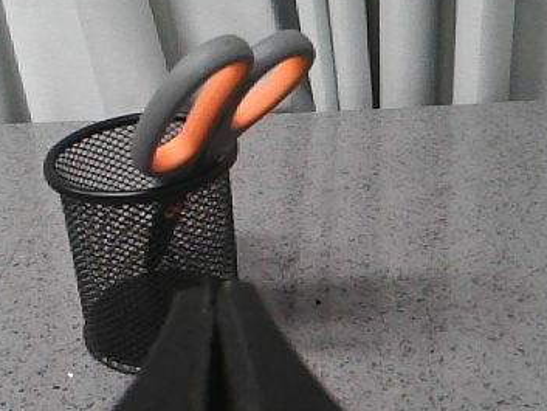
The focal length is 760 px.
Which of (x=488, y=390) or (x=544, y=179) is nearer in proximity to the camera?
(x=488, y=390)

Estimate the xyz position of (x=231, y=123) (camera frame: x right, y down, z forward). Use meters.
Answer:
(-0.016, -0.032, 0.297)

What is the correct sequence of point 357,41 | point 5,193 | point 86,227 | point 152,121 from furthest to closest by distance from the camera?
point 357,41, point 5,193, point 86,227, point 152,121

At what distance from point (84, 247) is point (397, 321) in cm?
15.5

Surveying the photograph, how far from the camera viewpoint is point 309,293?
402mm

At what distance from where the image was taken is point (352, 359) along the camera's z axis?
0.358m

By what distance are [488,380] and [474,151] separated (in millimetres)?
231

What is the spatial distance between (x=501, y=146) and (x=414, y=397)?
0.258 metres

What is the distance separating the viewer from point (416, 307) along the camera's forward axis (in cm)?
38.9

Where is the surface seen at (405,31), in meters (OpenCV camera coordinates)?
(0.104, -0.137, 0.600)

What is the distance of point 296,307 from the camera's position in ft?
1.286

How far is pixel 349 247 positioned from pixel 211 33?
0.898ft

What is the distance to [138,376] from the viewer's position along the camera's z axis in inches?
3.46

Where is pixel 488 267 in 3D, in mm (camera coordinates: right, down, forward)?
(113, 32, 416)

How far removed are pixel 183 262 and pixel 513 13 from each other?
39.0 cm

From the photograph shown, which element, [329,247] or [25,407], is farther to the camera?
[329,247]

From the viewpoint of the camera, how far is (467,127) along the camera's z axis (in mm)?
573

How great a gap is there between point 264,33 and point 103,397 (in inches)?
14.66

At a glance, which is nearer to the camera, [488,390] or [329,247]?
[488,390]

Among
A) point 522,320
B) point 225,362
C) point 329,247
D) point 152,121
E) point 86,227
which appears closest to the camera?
point 225,362

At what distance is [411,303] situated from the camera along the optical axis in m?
0.391

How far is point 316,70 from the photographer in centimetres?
61.9

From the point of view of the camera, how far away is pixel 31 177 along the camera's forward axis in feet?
1.766
